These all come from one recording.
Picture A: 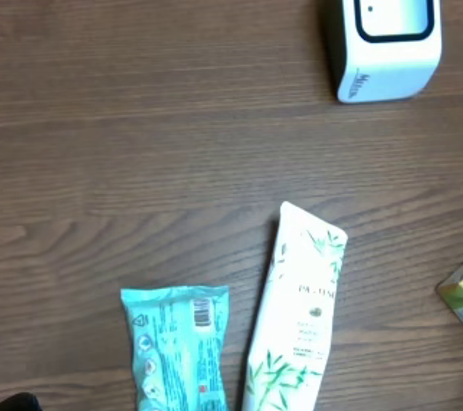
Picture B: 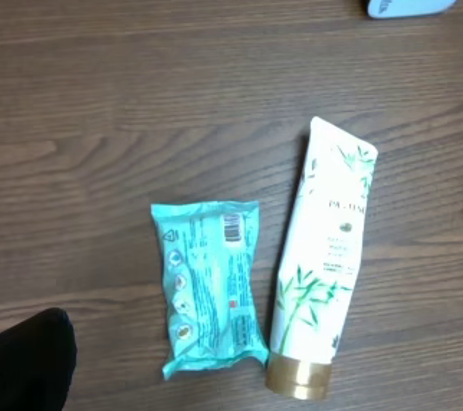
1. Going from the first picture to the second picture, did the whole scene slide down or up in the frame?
Up
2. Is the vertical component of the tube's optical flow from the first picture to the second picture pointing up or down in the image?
Up
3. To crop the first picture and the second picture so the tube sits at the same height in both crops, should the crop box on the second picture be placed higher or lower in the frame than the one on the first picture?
Higher
